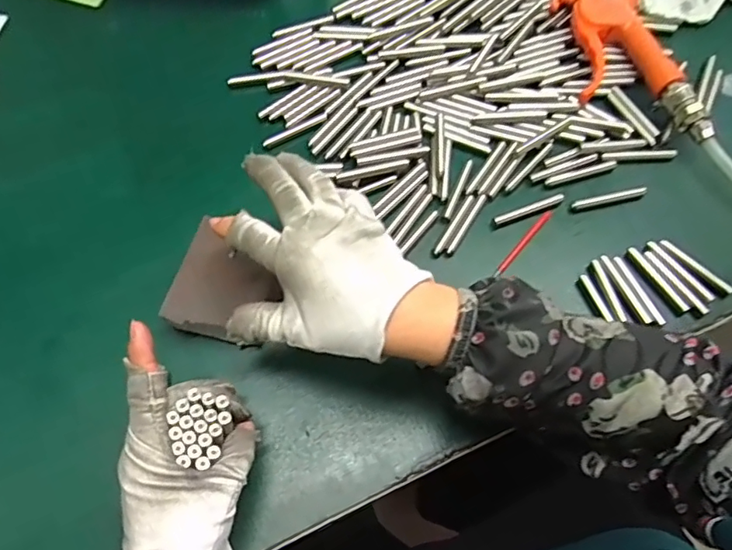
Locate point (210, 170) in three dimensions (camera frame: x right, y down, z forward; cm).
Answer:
(-13.1, -8.6, 45.7)

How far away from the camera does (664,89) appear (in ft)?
1.534

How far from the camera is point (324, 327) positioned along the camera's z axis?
29.8 centimetres

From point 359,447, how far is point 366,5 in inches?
15.96

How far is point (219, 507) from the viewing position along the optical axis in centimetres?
28.1

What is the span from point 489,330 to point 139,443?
197 mm

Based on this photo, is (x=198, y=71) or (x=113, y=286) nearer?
(x=113, y=286)

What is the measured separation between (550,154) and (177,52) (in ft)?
1.142

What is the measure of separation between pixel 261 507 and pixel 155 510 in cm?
7.8

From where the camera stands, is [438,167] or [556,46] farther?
[556,46]

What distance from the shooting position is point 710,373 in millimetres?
277

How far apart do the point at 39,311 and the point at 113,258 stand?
0.223ft

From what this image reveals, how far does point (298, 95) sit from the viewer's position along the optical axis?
480 millimetres

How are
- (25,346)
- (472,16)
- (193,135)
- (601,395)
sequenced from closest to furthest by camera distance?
(601,395) → (25,346) → (193,135) → (472,16)

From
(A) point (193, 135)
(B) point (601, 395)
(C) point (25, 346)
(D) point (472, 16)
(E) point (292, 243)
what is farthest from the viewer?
(D) point (472, 16)

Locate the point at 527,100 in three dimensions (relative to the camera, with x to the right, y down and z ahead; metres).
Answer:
(0.132, -0.142, 0.475)

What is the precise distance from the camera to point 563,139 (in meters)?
0.461

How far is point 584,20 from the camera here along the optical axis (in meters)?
0.500

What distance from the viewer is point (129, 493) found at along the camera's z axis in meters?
0.274

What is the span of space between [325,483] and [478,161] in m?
0.276

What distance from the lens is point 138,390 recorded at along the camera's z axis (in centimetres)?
28.1

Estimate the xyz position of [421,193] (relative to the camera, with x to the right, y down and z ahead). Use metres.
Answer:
(0.042, -0.062, 0.437)
